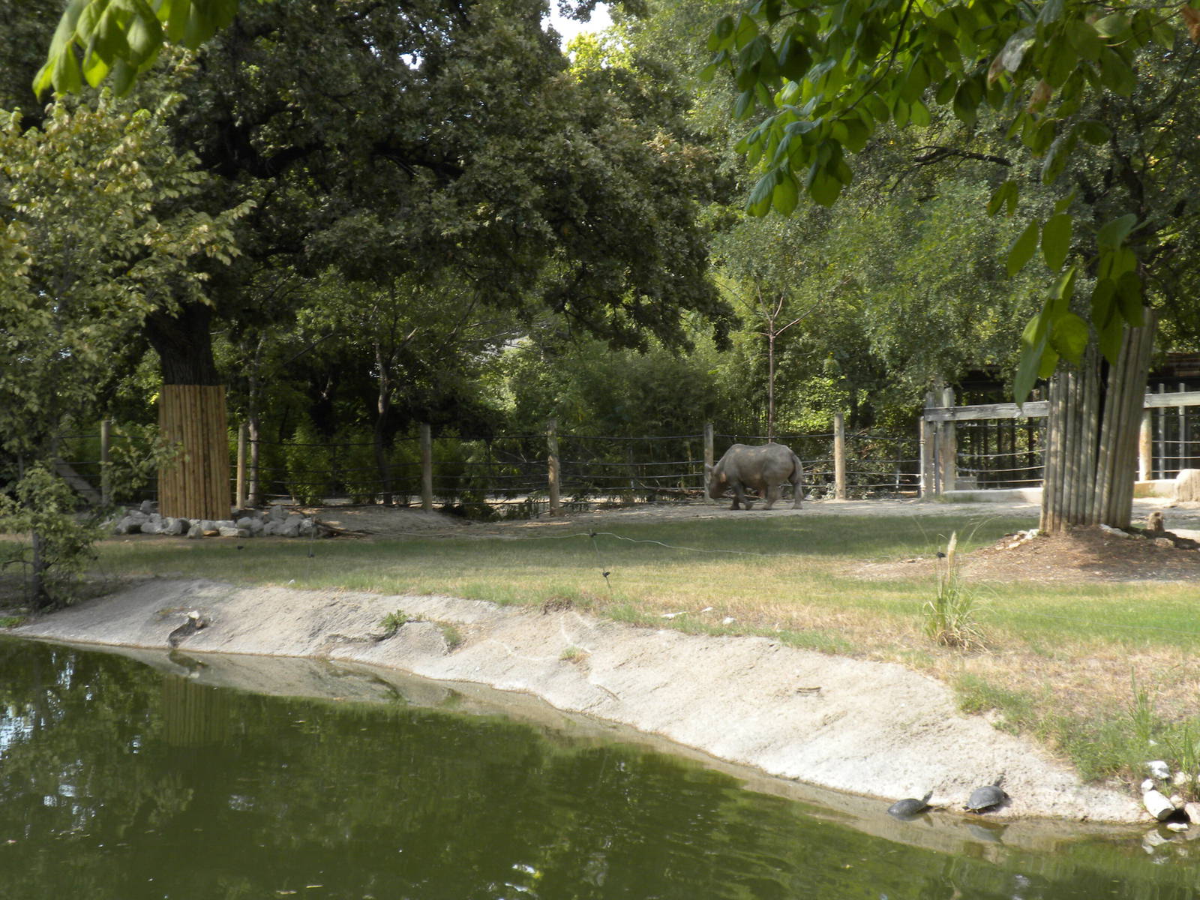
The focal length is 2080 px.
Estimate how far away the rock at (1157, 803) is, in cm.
1210.0
